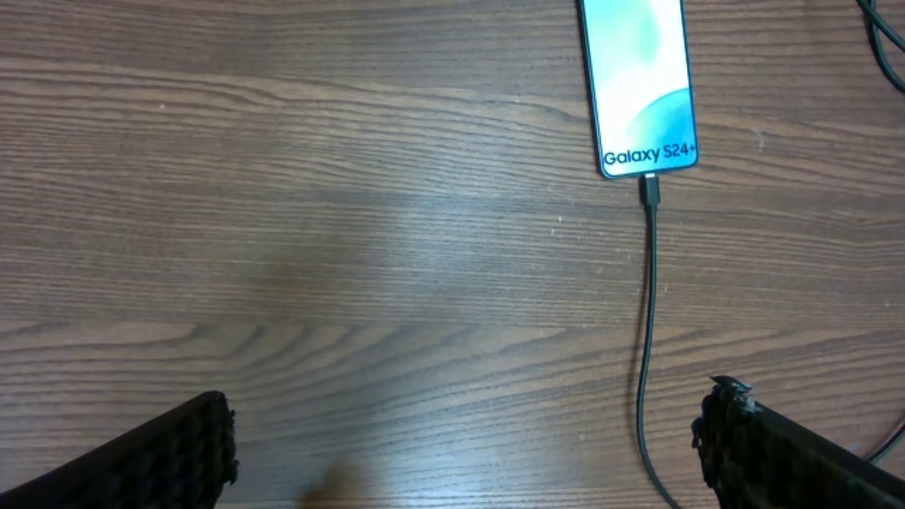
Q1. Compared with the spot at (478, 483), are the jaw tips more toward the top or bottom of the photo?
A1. The jaw tips are nearer the top of the photo than the spot at (478, 483).

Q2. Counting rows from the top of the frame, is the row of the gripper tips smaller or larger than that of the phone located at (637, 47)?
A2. The row number is larger for the gripper tips.

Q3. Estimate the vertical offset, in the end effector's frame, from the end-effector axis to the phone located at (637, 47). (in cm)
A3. You'd move 6.2 cm up.

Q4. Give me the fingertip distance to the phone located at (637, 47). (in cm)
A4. 32.0 cm away.

